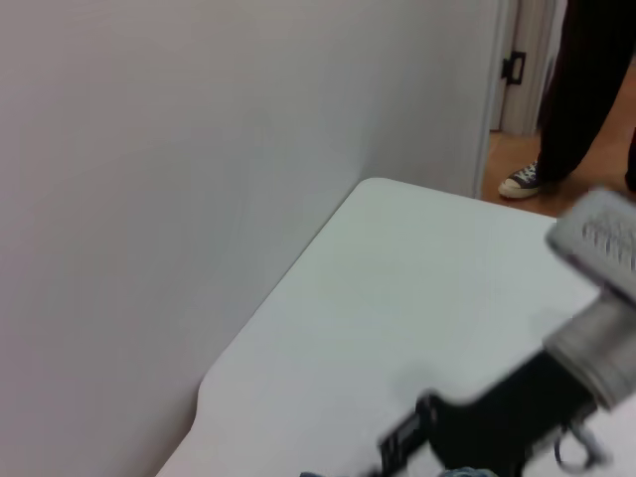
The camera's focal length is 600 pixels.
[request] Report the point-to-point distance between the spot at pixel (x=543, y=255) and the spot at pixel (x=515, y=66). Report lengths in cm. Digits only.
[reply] 154.9
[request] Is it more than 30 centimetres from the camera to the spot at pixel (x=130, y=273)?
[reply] Yes
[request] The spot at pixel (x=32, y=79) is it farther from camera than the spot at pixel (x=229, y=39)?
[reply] No
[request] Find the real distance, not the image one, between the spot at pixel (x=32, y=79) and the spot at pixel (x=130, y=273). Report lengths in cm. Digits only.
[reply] 15.8
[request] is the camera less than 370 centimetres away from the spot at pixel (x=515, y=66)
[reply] Yes
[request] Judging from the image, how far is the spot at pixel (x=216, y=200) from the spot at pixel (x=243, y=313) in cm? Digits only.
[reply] 14.6
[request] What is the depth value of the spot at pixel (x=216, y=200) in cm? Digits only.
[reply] 51.3
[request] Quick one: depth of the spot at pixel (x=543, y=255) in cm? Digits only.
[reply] 67.0
